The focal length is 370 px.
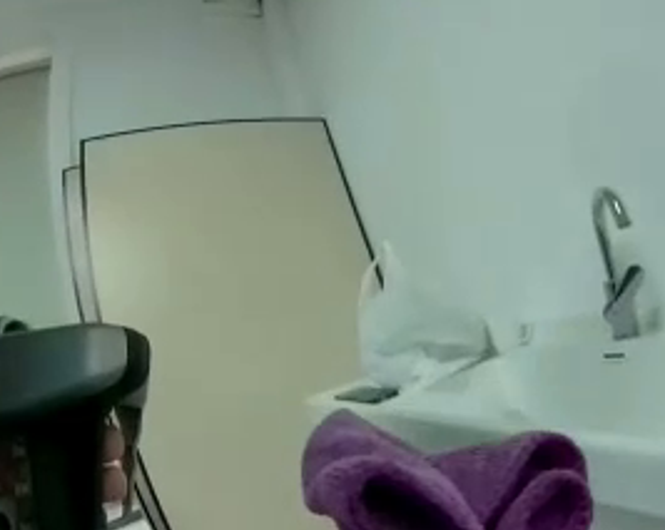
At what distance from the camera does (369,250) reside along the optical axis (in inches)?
56.65

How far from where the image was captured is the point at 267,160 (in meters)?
1.469

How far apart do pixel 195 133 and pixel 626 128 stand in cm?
132.8

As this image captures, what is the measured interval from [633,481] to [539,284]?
681mm

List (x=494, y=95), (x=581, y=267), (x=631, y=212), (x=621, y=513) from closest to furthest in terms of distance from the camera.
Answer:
(x=621, y=513), (x=631, y=212), (x=581, y=267), (x=494, y=95)

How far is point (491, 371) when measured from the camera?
2.372 feet

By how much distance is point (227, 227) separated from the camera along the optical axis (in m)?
1.325

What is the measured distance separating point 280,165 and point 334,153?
22.5 centimetres

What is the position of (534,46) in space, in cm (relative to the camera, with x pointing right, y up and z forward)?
(37.9, 49.7, 72.1)

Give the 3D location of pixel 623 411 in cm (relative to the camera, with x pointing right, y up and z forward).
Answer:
(43.0, -20.6, 41.9)

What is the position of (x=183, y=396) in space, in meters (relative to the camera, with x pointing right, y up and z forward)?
(-0.440, -0.346, 1.076)

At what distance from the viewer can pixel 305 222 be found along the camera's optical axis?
1412mm

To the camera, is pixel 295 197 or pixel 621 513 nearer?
pixel 621 513

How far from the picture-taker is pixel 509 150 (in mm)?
813

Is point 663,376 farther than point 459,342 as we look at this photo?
No

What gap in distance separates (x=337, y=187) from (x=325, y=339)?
581 millimetres

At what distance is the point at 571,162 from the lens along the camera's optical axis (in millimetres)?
666

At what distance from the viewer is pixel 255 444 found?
1079 mm

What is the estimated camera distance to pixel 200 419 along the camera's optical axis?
41.85 inches

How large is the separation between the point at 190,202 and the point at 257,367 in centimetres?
57.2

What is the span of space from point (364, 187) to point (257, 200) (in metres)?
0.367

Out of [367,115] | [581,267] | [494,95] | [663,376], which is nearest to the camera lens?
[663,376]

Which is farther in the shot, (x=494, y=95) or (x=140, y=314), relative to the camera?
(x=140, y=314)
